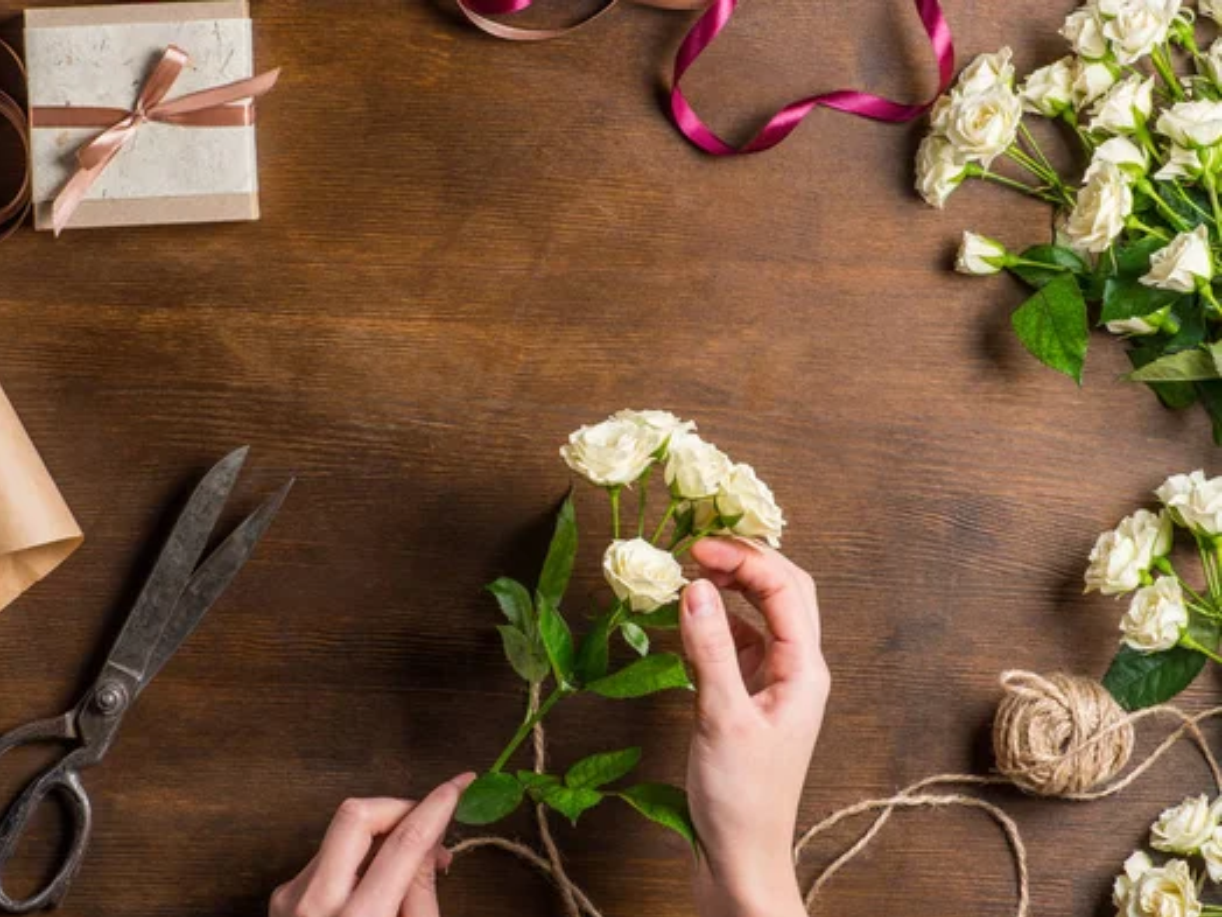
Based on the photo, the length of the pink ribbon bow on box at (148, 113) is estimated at 13 cm.
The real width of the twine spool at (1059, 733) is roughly 7 cm.
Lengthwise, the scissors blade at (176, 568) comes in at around 12 cm.
